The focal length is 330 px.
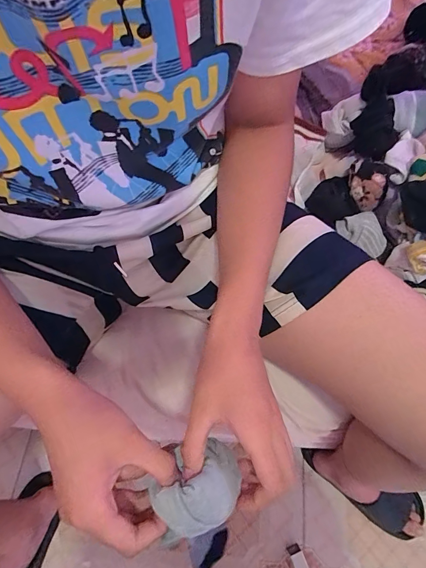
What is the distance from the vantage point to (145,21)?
0.21 metres

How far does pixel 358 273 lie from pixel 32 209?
330 millimetres

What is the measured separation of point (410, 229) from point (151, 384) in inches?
16.43

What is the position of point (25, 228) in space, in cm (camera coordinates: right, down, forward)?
(-18.3, -5.4, 34.4)

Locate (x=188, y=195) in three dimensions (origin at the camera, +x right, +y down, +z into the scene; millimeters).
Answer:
(-26, -96, 374)

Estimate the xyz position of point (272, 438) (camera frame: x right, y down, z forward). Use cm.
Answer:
(4.9, 12.5, 25.8)

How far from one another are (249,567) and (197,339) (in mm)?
529

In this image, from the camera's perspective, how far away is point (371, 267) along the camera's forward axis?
1.081ft

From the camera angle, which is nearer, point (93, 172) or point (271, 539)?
point (93, 172)

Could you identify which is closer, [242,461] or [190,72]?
[190,72]

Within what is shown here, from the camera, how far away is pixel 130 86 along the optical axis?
24.6 centimetres

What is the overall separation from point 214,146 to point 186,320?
231mm

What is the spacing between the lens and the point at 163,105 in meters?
0.27

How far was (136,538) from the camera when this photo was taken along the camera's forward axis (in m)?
0.24

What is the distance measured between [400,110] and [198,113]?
1.291 ft

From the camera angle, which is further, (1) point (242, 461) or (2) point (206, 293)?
(2) point (206, 293)

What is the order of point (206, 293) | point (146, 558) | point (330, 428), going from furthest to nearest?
point (146, 558), point (330, 428), point (206, 293)

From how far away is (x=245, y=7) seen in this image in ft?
0.72

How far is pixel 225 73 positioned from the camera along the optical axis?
0.859 feet

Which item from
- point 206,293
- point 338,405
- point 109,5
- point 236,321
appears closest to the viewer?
point 109,5

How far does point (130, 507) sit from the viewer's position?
27.2 centimetres

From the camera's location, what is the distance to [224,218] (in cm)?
35.4

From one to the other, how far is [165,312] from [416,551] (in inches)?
28.18
